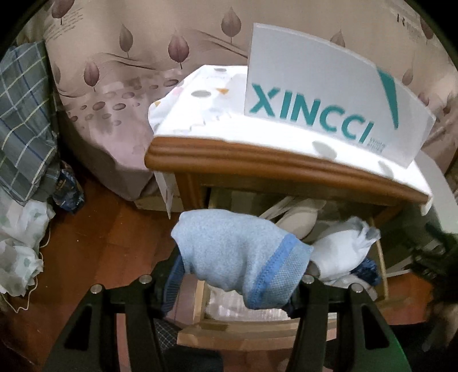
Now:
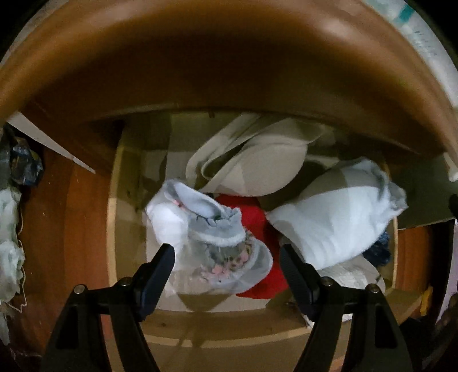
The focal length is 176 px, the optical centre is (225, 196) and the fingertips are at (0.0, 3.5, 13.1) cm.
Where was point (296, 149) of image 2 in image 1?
[311, 214]
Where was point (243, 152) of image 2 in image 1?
[285, 215]
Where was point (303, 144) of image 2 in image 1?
[315, 211]
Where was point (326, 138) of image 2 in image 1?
[332, 207]
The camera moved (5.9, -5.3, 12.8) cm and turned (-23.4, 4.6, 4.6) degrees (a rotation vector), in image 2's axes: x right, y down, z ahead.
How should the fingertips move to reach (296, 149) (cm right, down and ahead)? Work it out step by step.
In image 1: (311, 214)
Lens distortion: too large to triangulate
Depth by eye: about 14.4 cm
Right of the camera: about 6.4 cm
Down from the camera: about -4.2 cm
Offset = (right, down, depth) - fingertips = (6.4, -4.2, 14.4) - (0.0, 3.5, 13.1) = (6.4, -7.7, 1.3) cm
Would the fingertips close on that exact spot? no
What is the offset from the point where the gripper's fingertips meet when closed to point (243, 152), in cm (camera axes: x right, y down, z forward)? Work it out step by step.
In image 1: (285, 215)
Lens distortion: too large to triangulate
Depth by eye: about 13.6 cm
Right of the camera = (x - centre x) * depth / focal length = (243 - 225) * 13.6 / 176 = 1.4 cm
Down from the camera = (y - centre y) * depth / focal length = (152 - 196) * 13.6 / 176 = -3.4 cm
Offset = (right, down, depth) - fingertips = (1.4, -3.4, 13.6) - (0.0, 3.5, 13.1) = (1.4, -6.9, 0.5) cm
Would the fingertips close on that exact spot? no
